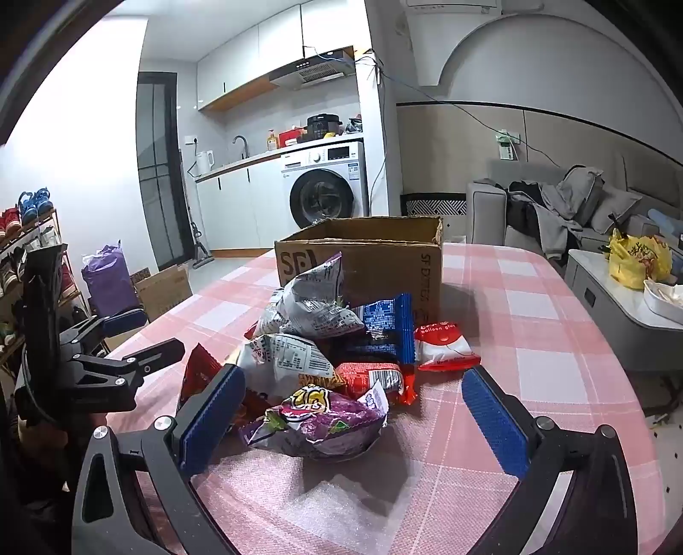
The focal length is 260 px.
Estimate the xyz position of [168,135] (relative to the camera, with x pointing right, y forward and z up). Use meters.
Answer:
(-2.132, 2.022, 1.829)

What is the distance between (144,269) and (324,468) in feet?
6.767

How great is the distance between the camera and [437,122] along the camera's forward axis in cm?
192.6

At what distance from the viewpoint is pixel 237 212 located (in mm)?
2514

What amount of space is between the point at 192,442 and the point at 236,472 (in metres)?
0.166

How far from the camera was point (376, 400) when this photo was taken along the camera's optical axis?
19.8 centimetres

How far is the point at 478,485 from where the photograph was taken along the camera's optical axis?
0.148 m

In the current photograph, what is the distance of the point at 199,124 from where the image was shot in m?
2.285

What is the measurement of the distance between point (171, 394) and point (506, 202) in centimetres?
174.4

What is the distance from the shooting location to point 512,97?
1553mm

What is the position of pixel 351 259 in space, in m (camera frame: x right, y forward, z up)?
(-0.002, 0.325, 0.043)

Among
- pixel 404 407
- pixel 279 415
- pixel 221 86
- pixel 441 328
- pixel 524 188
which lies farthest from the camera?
pixel 221 86

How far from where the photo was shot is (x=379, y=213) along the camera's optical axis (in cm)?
202.2

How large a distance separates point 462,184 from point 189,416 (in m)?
2.514

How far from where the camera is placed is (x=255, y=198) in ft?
7.728

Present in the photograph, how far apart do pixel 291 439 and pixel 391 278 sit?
21.7 cm

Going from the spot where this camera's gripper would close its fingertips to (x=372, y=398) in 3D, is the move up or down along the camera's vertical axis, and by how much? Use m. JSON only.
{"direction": "down", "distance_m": 0.048}

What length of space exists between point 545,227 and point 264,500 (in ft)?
5.571

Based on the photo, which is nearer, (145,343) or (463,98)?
(145,343)

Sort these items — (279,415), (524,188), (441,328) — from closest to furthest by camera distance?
(279,415), (441,328), (524,188)

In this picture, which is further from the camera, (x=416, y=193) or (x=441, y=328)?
(x=416, y=193)

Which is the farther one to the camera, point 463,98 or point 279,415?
point 463,98

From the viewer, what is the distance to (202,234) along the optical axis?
280.1 cm

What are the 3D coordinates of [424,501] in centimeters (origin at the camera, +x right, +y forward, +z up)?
(5.3, 14.6, -15.5)

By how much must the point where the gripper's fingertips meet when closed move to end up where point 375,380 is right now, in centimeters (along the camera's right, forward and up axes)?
(1.8, 10.0, -4.1)

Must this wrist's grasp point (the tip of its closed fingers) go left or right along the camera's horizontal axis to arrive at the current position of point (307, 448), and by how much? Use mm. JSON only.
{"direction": "left", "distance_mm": 34}

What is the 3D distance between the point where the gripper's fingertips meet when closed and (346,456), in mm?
93
